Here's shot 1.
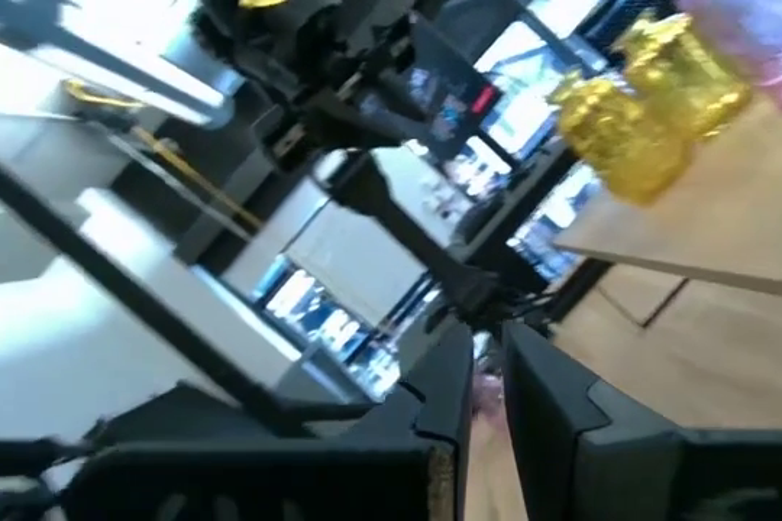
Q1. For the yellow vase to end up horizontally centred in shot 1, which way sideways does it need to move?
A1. Left.

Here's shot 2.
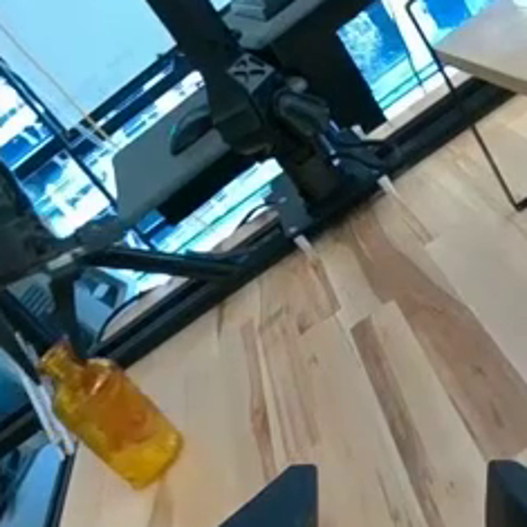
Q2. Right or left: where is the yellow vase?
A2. Left.

